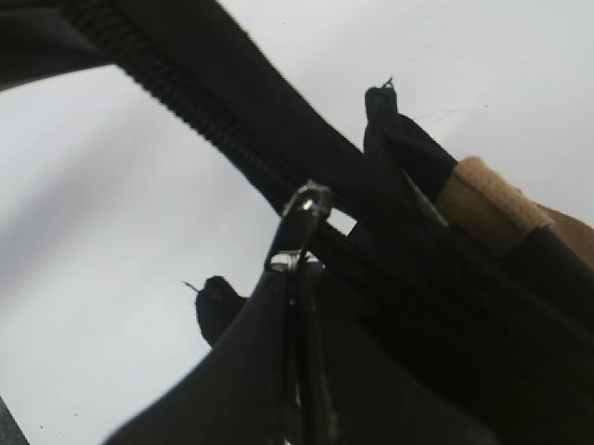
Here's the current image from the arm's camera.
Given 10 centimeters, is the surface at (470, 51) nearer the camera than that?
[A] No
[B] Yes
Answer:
A
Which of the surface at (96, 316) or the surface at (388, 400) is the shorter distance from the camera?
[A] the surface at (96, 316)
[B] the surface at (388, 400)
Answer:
B
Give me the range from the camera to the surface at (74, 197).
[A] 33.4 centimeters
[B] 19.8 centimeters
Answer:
A
